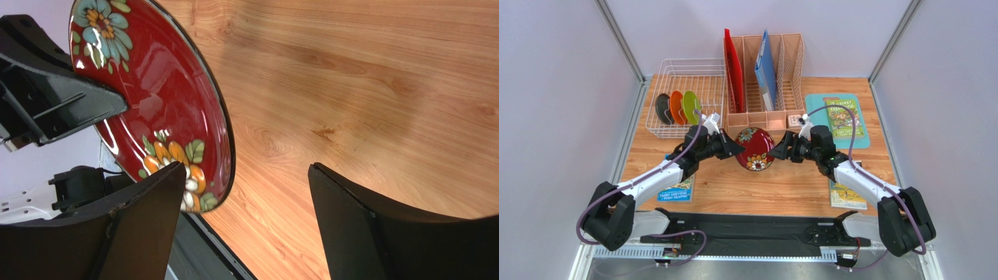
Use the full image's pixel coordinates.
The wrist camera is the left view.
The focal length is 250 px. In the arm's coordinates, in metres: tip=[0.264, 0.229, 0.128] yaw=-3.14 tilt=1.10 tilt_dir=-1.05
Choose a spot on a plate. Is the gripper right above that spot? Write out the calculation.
Plate: at (159, 88)
Where the gripper would land: (245, 167)
Offset right in the image ~ -0.049 m
Offset up in the image ~ 0.050 m
Image right, in the arm's axes = (cos(yaw), sin(yaw)) = (cos(-3.14), sin(-3.14)) = (-1.000, -0.002)
Image up, in the arm's axes = (-sin(yaw), cos(yaw)) = (0.002, -1.000)
Move = offset right * image right + offset up * image up = -0.049 * (-1.000, -0.002) + 0.050 * (0.002, -1.000) = (0.049, -0.050) m
New position = tip + move = (0.264, 0.229) + (0.049, -0.050) = (0.313, 0.179) m
Distance to move = sqrt(0.049**2 + (-0.050)**2) = 0.070 m
Lined up (within 0.02 m)? 0.070 >= 0.02, so no
